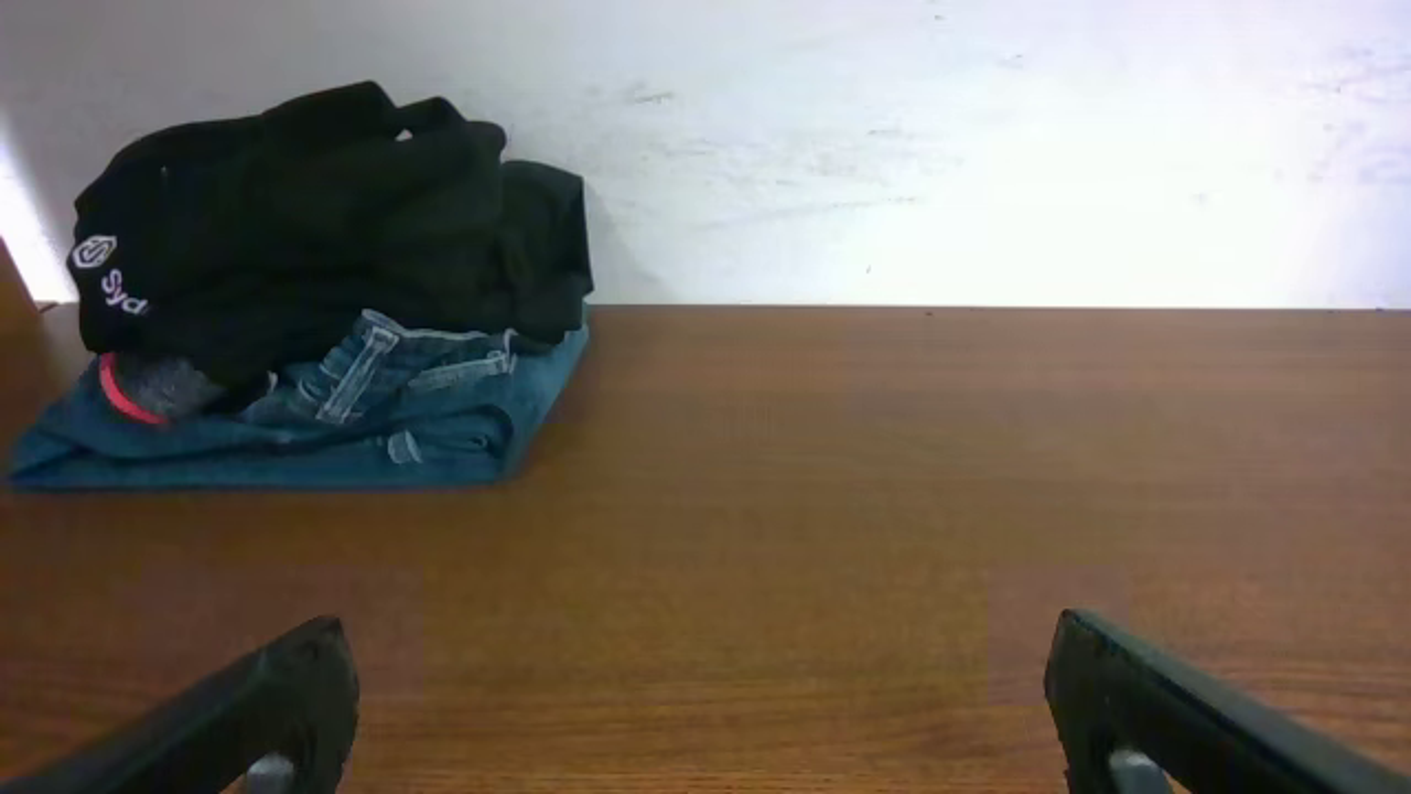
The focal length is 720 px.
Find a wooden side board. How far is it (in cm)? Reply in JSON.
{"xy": [733, 609], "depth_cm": 32.6}
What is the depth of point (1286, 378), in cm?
52.5
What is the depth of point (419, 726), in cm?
27.3
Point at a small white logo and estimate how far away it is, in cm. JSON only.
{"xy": [95, 250], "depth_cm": 35.4}
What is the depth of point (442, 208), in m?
0.393
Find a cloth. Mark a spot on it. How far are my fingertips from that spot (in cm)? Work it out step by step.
Where the fingertips would meet: pixel (700, 653), depth ≈ 9.5 cm
Cloth: pixel (305, 212), depth ≈ 36.5 cm
Ahead = object depth − fingertip depth = 36.5 − 9.5 = 27.0 cm
Right of the fingertips ≈ -20.6 cm
Down from the fingertips ≈ -13.0 cm
Straight-line distance = √(ahead² + right² + down²) = √(27.0² + (-20.6)² + (-13.0)²) = 36.4 cm
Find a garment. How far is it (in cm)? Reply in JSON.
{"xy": [419, 406], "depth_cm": 39.4}
